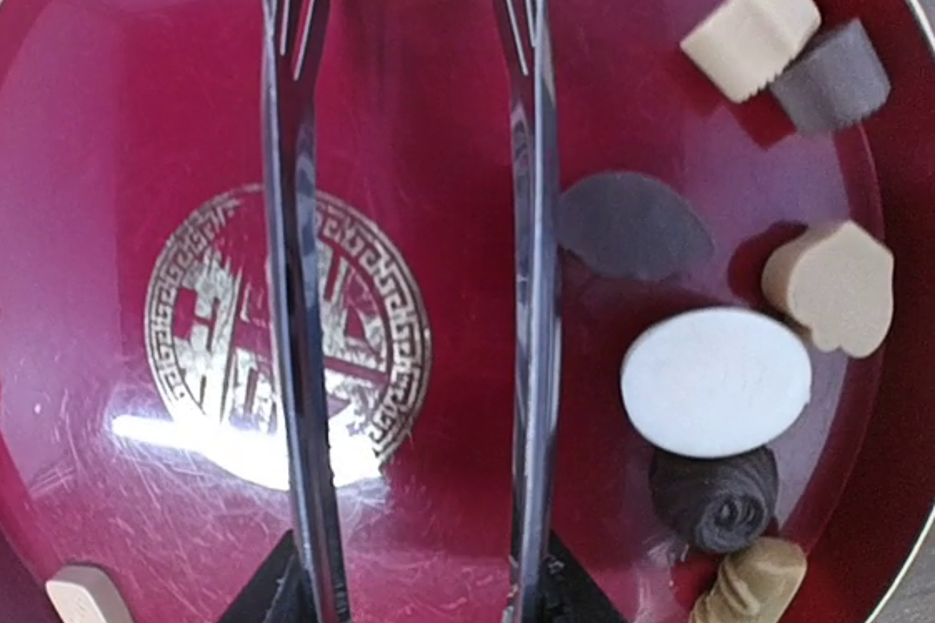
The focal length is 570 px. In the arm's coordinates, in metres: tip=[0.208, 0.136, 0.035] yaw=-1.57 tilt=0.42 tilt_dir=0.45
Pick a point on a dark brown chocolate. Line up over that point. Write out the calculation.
Dark brown chocolate: pixel (719, 503)
Going straight down, the gripper lands at: (441, 494)
Gap right in the image ≈ 0.056 m
Gap up in the image ≈ 0.006 m
Image right, in the arm's axes = (cos(yaw), sin(yaw)) = (cos(-1.57), sin(-1.57)) = (0.001, -1.000)
Image up, in the arm's axes = (-sin(yaw), cos(yaw)) = (1.000, 0.001)
Move = gap right * image right + gap up * image up = 0.056 * (0.001, -1.000) + 0.006 * (1.000, 0.001) = (0.006, -0.056) m
Target = tip + move = (0.208, 0.136) + (0.006, -0.056) = (0.214, 0.080) m
Length of the move = sqrt(0.006^2 + (-0.056)^2) = 0.056 m
Lined up before the move (within 0.02 m)? 0.056 >= 0.02, so no
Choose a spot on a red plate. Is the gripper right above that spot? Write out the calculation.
Red plate: pixel (65, 242)
Going straight down, the gripper lands at: (441, 494)
Gap right in the image ≈ -0.099 m
Gap up in the image ≈ 0.057 m
Image right, in the arm's axes = (cos(yaw), sin(yaw)) = (cos(-1.57), sin(-1.57)) = (0.001, -1.000)
Image up, in the arm's axes = (-sin(yaw), cos(yaw)) = (1.000, 0.001)
Move = gap right * image right + gap up * image up = -0.099 * (0.001, -1.000) + 0.057 * (1.000, 0.001) = (0.057, 0.099) m
Target = tip + move = (0.208, 0.136) + (0.057, 0.099) = (0.265, 0.235) m
Length of the move = sqrt(0.057^2 + 0.099^2) = 0.114 m
Lined up (within 0.02 m)? 0.114 >= 0.02, so no
